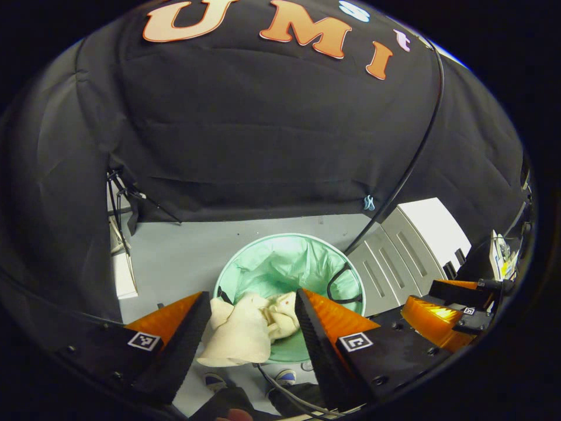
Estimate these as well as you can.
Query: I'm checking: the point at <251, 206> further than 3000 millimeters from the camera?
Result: no
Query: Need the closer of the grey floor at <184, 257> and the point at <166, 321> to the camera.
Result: the point at <166, 321>
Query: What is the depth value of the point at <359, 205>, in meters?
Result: about 1.387 meters
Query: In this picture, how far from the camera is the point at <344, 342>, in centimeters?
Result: about 6.5 centimeters
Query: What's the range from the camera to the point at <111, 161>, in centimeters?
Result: about 50.4 centimeters
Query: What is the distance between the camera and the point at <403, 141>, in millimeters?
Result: about 754 millimeters
